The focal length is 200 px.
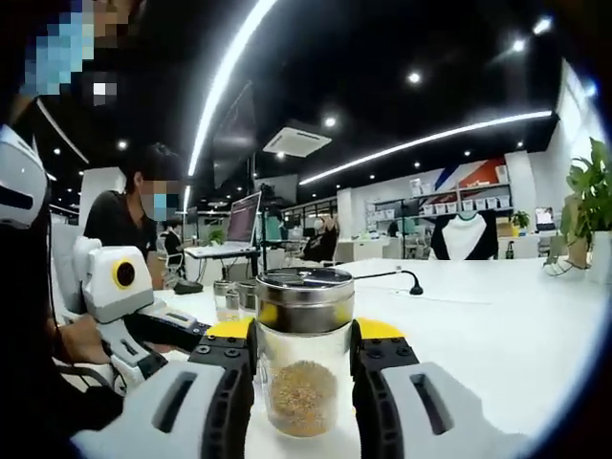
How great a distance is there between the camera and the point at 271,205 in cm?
217.4

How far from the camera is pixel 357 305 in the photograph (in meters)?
0.43

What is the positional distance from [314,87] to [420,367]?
9.472 feet

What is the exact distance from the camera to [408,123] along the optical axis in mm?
3002

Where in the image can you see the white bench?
(497, 324)

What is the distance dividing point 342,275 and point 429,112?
385.3 centimetres

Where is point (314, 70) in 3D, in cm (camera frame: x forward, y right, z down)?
(186.4, 12.7, -190.5)

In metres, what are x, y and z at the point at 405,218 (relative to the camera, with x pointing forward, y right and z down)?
(3.494, 1.948, -0.206)

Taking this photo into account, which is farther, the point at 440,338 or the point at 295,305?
the point at 440,338

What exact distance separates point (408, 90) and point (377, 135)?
4.728 feet

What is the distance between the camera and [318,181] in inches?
229.29

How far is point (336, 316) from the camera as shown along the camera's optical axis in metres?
0.09

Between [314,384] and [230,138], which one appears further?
[230,138]

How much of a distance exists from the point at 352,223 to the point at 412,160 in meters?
2.57

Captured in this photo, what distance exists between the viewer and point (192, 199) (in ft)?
17.34

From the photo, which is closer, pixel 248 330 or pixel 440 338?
pixel 248 330

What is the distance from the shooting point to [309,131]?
9.876 feet

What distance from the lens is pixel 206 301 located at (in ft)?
1.54
